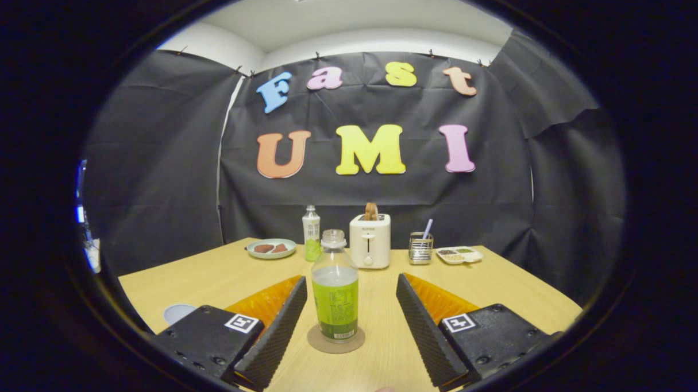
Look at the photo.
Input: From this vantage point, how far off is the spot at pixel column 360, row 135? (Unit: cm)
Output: I'd estimate 87.4 cm.
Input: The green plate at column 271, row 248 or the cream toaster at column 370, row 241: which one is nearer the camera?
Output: It's the cream toaster.
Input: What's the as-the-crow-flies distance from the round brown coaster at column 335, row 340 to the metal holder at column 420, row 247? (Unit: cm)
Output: Around 47.2 cm, point to point.
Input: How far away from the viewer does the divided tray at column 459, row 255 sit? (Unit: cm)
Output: Close to 54.0 cm.
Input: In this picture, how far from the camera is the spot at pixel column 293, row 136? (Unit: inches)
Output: Close to 36.3 in.
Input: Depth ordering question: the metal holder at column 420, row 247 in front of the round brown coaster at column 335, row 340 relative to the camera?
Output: no
